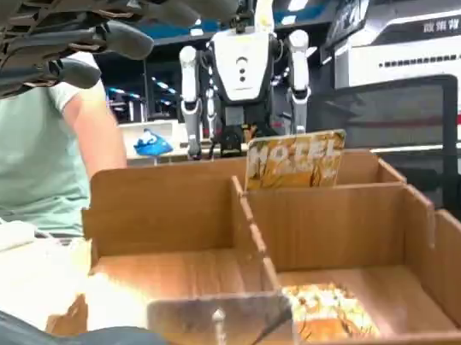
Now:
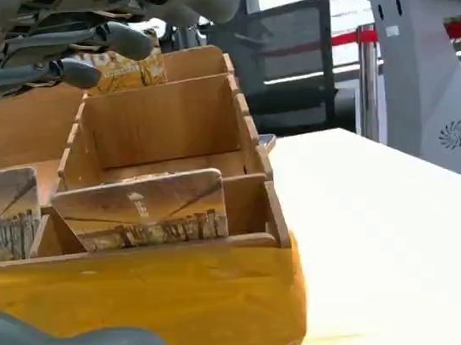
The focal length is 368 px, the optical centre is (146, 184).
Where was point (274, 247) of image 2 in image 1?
out of view
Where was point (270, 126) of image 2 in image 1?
hidden
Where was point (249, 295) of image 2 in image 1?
out of view
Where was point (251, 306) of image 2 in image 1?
out of view
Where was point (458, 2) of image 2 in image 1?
out of view
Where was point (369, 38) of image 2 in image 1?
out of view
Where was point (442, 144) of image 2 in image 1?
out of view
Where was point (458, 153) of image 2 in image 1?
out of view
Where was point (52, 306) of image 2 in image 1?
out of view
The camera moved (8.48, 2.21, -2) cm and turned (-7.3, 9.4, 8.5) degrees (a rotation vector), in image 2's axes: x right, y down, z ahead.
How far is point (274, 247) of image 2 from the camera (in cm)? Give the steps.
Same point in image 1: out of view, so can't triangulate
Depth ≈ 13.6 cm
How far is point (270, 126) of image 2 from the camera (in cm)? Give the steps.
Same point in image 1: hidden, so can't triangulate
Depth ≈ 138.5 cm
